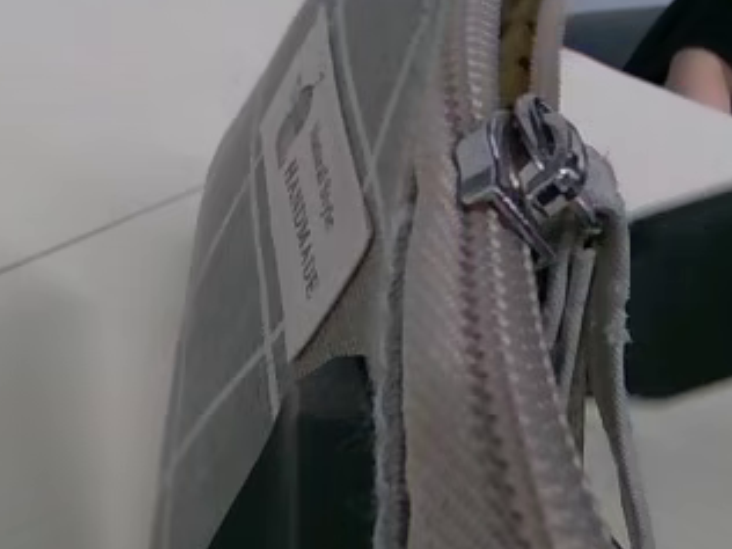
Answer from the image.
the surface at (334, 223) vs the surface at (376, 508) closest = The surface at (376, 508)
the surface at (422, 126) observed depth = 0.090 m
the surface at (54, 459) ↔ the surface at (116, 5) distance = 0.349 m
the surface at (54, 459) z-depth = 0.203 m
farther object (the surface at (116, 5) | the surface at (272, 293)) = The surface at (116, 5)
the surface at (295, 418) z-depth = 0.078 m
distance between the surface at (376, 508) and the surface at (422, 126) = 0.039 m
